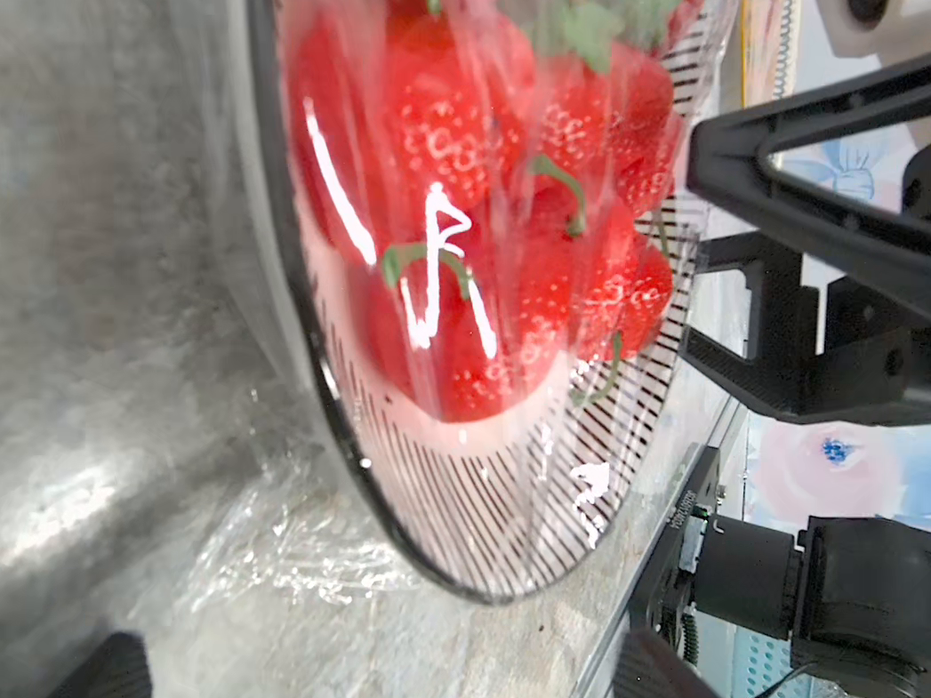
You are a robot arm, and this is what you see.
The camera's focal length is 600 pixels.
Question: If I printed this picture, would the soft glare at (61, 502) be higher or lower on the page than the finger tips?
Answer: Higher.

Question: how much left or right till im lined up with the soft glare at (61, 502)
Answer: Left by 4.6 centimeters.

